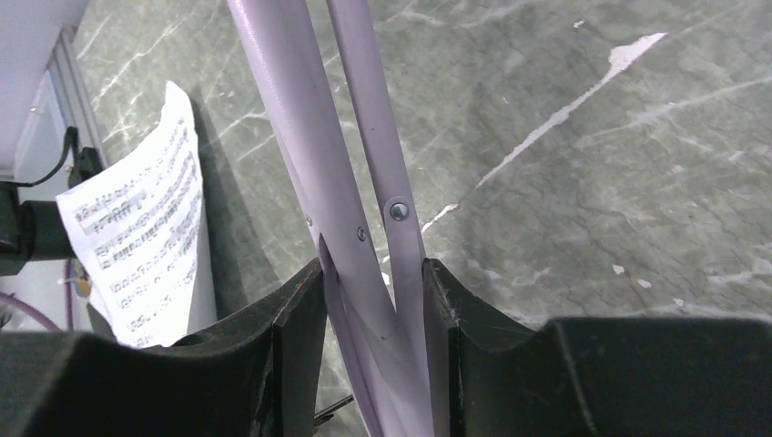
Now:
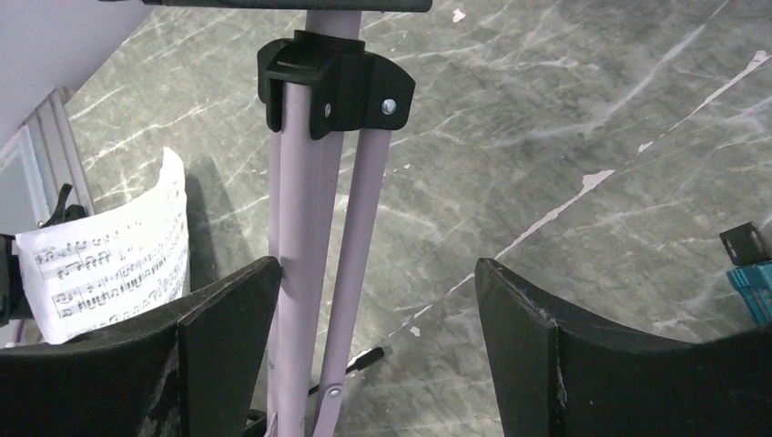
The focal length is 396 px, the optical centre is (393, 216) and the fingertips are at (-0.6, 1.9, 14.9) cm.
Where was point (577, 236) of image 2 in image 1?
[596, 146]
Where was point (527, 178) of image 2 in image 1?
[526, 64]
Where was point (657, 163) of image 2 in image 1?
[747, 8]
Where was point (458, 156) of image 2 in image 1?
[434, 43]
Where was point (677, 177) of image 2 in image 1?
out of view
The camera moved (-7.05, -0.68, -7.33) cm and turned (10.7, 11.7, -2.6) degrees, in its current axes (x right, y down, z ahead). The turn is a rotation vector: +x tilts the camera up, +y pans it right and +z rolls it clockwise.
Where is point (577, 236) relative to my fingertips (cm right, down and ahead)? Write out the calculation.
In image 1: (596, 146)
Lens distortion: small
Without the rotation = (596, 146) rotated by (-10.7, -11.7, 2.6) degrees = (501, 230)
Disparity in x = 501 - 577 = -76 px
Pixels from centre = 501 - 393 = 108 px
Depth = (focal length * move right - pixels from centre * move ahead) / disparity = (396 * (-7.05) - 108 * (-7.33)) / (-76) = (-2791.8 - (-791.64)) / (-76) = -2000.16 / (-76) = 26.3 cm
Right of the camera = (x - centre x) * depth / focal length = (577 - 393) * 26.3 / 396 = 12.2 cm
Down from the camera = (y - centre y) * depth / focal length = (236 - 216) * 26.3 / 396 = 1.3 cm
From the fingertips = (right, down, depth) - fingertips = (12.2, 1.3, 26.3) - (-0.6, 1.9, 14.9) = (12.8, -0.6, 11.4) cm
If I closed now, would that point be between the fingertips? no
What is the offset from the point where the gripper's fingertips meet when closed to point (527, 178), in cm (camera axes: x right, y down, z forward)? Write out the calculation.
In image 1: (526, 64)
Lens distortion: small
Without the rotation = (526, 64) rotated by (-10.7, -11.7, 2.6) degrees = (441, 153)
Disparity in x = 441 - 527 = -86 px
Pixels from centre = 441 - 393 = 48 px
Depth = (focal length * move right - pixels from centre * move ahead) / disparity = (396 * (-7.05) - 48 * (-7.33)) / (-86) = (-2791.8 - (-351.84)) / (-86) = -2439.96 / (-86) = 28.4 cm
Right of the camera = (x - centre x) * depth / focal length = (527 - 393) * 28.4 / 396 = 9.6 cm
Down from the camera = (y - centre y) * depth / focal length = (178 - 216) * 28.4 / 396 = -2.7 cm
From the fingertips = (right, down, depth) - fingertips = (9.6, -2.7, 28.4) - (-0.6, 1.9, 14.9) = (10.2, -4.6, 13.5) cm
If I closed now, would that point be between the fingertips? no
